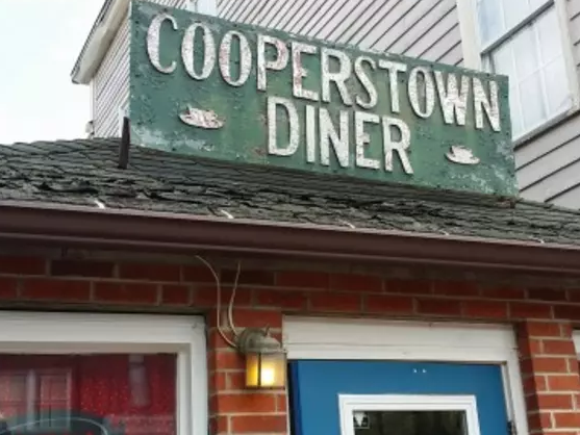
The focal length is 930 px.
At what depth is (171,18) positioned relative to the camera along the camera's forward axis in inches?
175

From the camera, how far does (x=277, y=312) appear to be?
3.64 meters

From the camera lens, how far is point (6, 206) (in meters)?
2.83

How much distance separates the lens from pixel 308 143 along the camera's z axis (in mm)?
4681

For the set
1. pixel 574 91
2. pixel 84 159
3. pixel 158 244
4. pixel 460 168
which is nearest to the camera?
pixel 158 244

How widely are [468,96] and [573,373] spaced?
1.78 m

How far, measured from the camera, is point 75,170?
3.86 m

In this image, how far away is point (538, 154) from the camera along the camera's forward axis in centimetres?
688

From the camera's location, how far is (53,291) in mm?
3262

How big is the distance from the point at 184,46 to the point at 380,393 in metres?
1.89

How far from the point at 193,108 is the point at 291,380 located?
1.43 metres

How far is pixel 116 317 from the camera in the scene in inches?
134

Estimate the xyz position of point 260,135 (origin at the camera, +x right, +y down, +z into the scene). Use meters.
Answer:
(-0.14, -0.40, 4.55)

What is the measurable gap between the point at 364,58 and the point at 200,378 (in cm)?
220

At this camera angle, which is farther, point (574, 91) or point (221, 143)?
point (574, 91)

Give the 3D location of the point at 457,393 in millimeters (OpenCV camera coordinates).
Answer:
(727, 765, 3993)

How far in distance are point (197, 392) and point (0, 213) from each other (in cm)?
107

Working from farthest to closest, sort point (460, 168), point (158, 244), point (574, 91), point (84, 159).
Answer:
point (574, 91) > point (460, 168) > point (84, 159) > point (158, 244)

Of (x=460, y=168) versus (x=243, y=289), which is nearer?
(x=243, y=289)

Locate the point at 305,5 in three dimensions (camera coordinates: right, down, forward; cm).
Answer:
(17, -234, 1023)

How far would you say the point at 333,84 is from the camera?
4.83 meters

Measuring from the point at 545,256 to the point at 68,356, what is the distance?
193 centimetres
